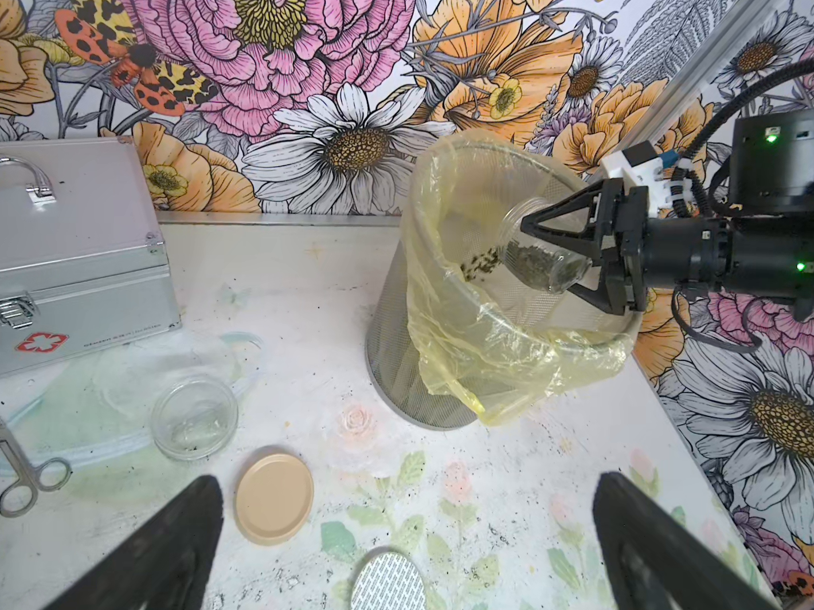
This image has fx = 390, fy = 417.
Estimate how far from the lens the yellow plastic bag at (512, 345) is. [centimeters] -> around 31.3 centimeters
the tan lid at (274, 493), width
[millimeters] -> around 79 millimeters
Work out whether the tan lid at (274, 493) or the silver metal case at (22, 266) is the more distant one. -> the tan lid
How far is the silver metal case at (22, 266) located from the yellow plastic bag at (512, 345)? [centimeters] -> around 41.4 centimeters
